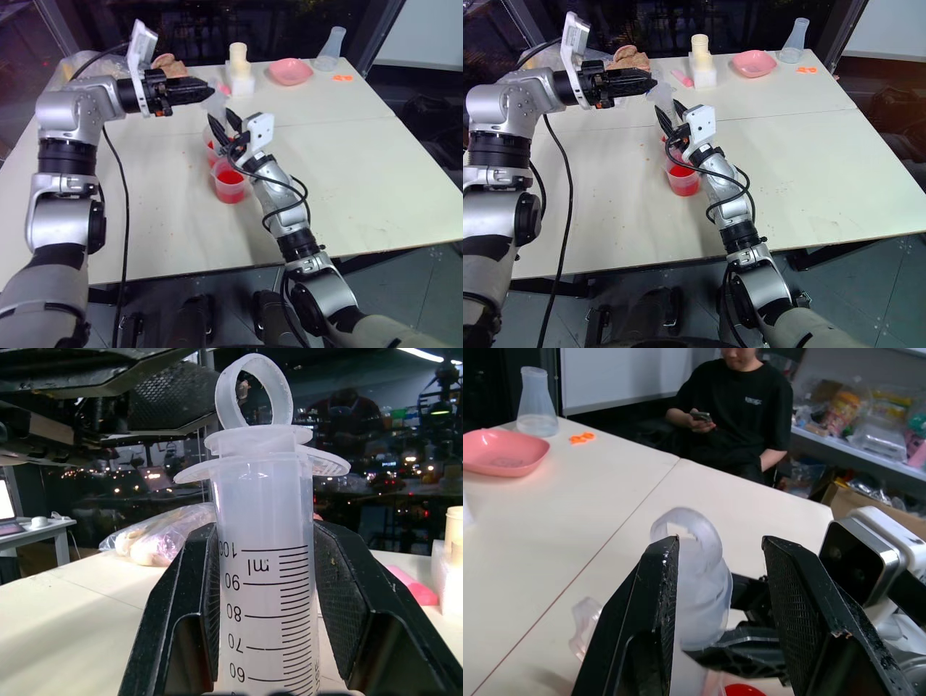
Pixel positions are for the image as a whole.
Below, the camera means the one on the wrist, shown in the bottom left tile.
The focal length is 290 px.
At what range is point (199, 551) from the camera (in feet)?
0.258

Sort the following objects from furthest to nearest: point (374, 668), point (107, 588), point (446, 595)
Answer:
1. point (107, 588)
2. point (446, 595)
3. point (374, 668)

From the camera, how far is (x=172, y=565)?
76 millimetres

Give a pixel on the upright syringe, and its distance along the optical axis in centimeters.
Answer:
[264, 565], 8.5 centimeters

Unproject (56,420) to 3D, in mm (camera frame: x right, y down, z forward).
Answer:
(-63, -38, 104)

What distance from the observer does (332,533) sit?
0.085 meters

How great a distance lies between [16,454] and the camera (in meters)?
0.099

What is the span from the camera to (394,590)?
0.061m

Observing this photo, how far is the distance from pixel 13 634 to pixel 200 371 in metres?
0.447

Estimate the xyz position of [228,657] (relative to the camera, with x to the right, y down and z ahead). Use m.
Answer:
(0.000, 0.045, 0.095)

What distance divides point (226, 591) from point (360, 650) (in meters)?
0.044

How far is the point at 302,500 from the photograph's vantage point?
0.087 m

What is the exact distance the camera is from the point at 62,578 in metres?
0.584

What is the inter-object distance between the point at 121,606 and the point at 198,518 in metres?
0.264

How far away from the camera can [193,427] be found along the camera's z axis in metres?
0.109

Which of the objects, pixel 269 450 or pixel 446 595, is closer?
pixel 269 450

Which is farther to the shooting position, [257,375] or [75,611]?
[75,611]

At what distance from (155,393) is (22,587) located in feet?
2.020
